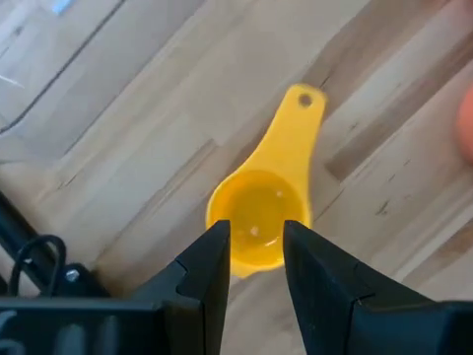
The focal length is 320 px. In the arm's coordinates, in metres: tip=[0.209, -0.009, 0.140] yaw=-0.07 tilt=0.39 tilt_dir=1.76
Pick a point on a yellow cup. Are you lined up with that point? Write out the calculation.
Yellow cup: pixel (258, 205)
Spot straight below the gripper: (264, 209)
Offset right in the picture ≈ -0.005 m
Offset up in the picture ≈ 0.003 m
Picture right, in the arm's axes = (cos(yaw), sin(yaw)) = (cos(-0.07), sin(-0.07)) = (0.998, -0.070)
Picture up, in the arm's axes = (-sin(yaw), cos(yaw)) = (0.070, 0.998)
Move = offset right × picture right + offset up × picture up = -0.005 × (0.998, -0.070) + 0.003 × (0.070, 0.998) = (-0.005, 0.003) m
Goal = tip + move = (0.209, -0.009) + (-0.005, 0.003) = (0.204, -0.006) m
Length of the move = √((-0.005)² + 0.003²) = 0.006 m
Lined up (within 0.02 m)? 0.006 < 0.02, so yes
